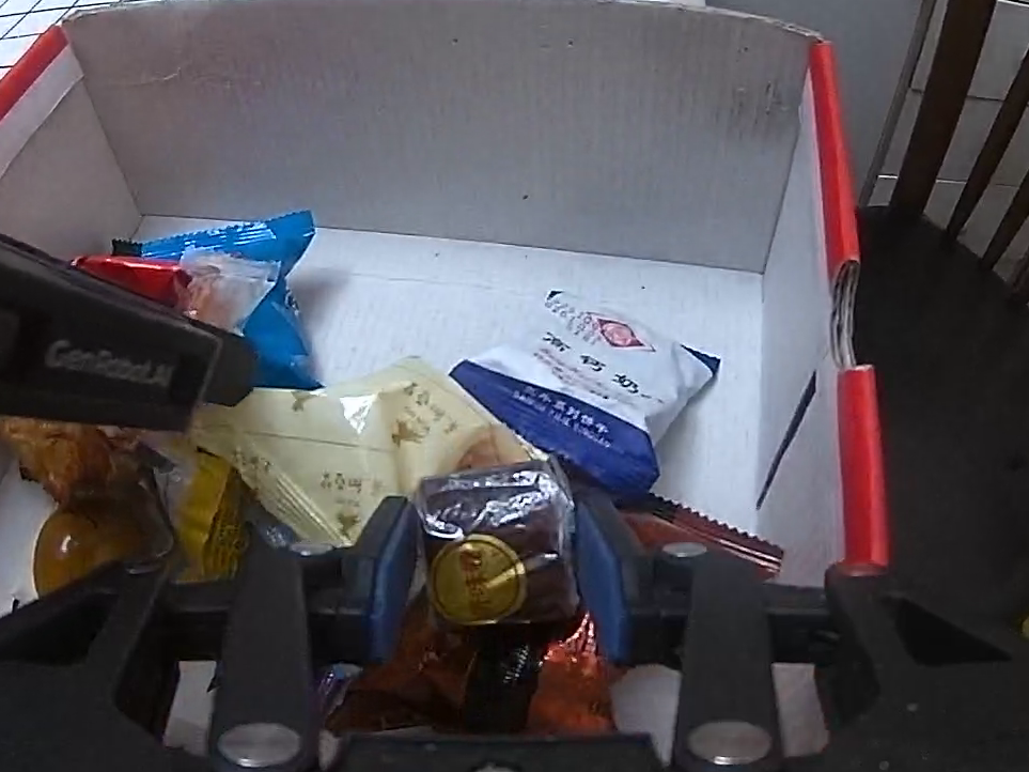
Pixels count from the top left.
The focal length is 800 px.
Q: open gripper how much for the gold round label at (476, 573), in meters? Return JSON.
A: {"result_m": 0.017}
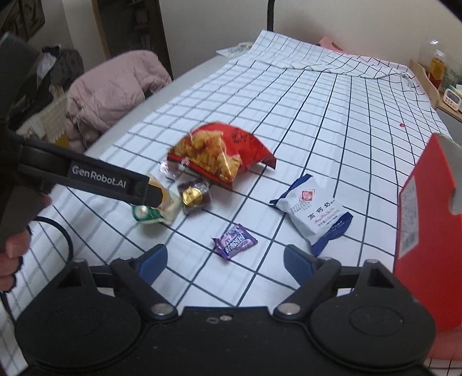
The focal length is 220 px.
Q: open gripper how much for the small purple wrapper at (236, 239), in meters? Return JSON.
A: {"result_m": 0.023}
